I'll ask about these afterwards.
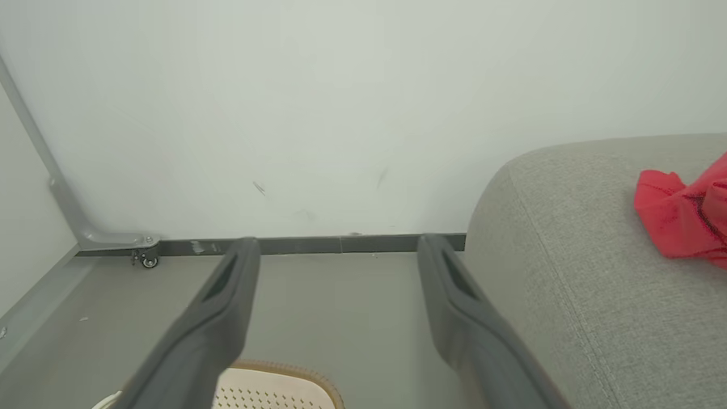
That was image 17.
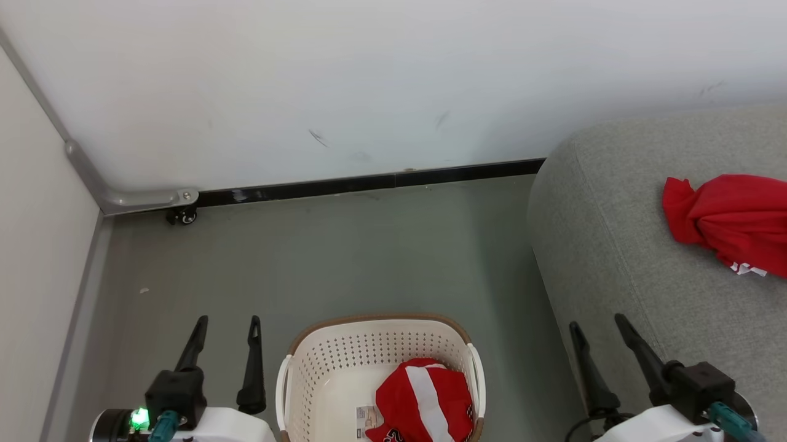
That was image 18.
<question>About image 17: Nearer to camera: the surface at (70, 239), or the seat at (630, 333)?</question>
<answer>seat at (630, 333)</answer>
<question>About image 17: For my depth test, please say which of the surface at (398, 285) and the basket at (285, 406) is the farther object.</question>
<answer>surface at (398, 285)</answer>
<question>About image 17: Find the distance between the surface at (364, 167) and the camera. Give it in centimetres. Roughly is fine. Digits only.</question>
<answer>85</answer>
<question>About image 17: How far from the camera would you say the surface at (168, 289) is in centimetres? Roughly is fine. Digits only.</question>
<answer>88</answer>
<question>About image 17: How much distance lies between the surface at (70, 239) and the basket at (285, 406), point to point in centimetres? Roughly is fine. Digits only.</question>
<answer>76</answer>
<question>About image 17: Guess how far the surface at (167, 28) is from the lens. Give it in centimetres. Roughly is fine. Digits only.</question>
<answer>73</answer>
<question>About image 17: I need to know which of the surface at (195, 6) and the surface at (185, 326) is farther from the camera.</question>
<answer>surface at (195, 6)</answer>
